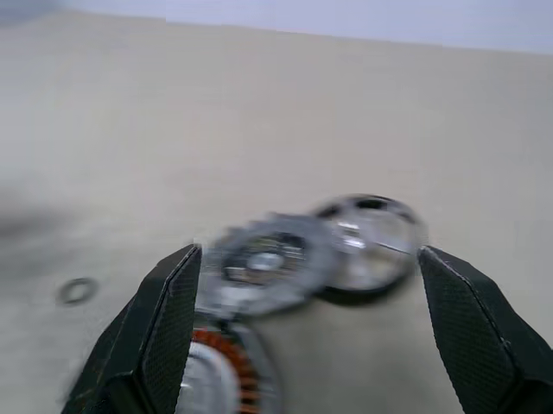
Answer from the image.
I'd like the distance from the camera to point x=245, y=277. Answer: about 0.194 m
What's farther from the viewpoint: point x=174, y=260 or point x=159, y=391? Answer: point x=174, y=260
Check whether the distance from the camera to point x=429, y=254 exceeds 0.056 m. Answer: yes
distance from camera to point x=462, y=281? Answer: about 0.080 m
what depth is point x=469, y=318 at Answer: about 0.076 m
What distance separates point x=435, y=303 from the camera? Answer: about 0.093 m
What's the length of the vector from point x=245, y=277 to point x=429, y=254? Answer: about 0.117 m
